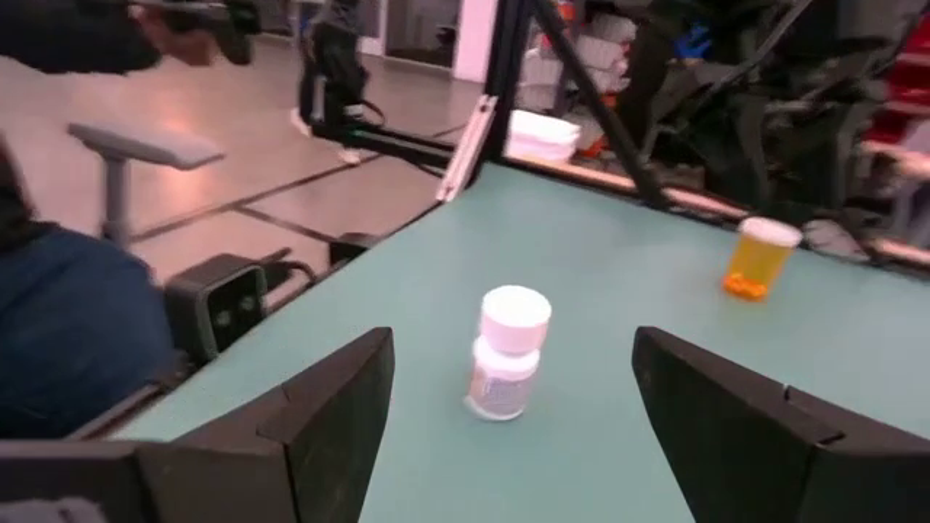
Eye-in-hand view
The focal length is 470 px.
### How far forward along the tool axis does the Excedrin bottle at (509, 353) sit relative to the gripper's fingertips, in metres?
Roughly 0.109 metres ahead of the tips.

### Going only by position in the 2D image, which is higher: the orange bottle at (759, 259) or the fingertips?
The orange bottle at (759, 259) is higher in the 2D image.

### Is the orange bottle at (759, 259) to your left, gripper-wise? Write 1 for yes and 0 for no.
0

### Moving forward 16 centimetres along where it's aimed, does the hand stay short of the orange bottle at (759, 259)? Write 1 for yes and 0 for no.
1

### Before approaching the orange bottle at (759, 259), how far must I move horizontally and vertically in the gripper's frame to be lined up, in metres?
It's 0.245 metres to the right and 0.085 metres down in the gripper's frame.

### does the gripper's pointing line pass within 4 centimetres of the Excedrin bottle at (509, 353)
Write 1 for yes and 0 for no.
0

